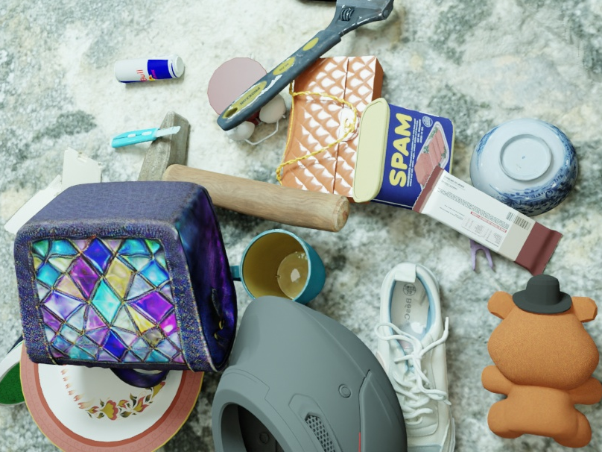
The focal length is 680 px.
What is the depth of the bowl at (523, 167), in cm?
75.1
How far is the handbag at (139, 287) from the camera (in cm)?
72.3
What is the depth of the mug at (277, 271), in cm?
79.0
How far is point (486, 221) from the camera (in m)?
0.73
